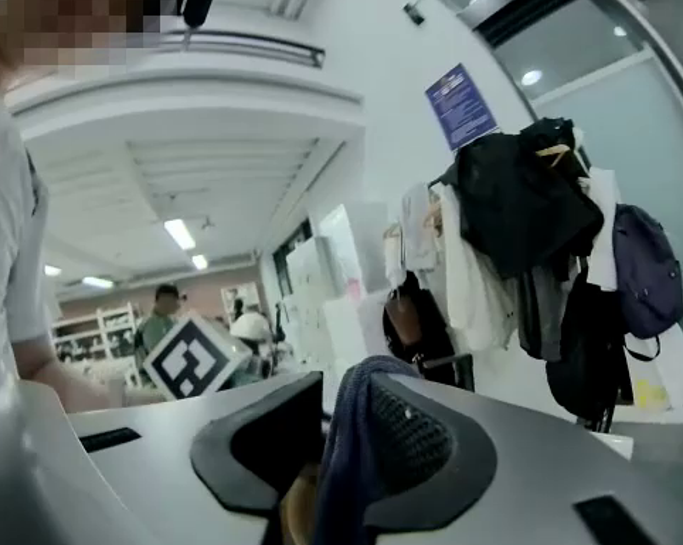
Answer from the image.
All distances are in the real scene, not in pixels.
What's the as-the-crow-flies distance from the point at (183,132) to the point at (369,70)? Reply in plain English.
Just about 1.51 m.
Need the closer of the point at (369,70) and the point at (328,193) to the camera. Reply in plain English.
The point at (369,70) is closest.
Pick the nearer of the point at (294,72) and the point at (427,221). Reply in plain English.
Pretty sure it's the point at (427,221).
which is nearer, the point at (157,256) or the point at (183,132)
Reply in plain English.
The point at (183,132), I think.
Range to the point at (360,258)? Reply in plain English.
About 1.43 m.
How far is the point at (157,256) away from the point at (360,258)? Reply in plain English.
My estimate is 4.33 m.
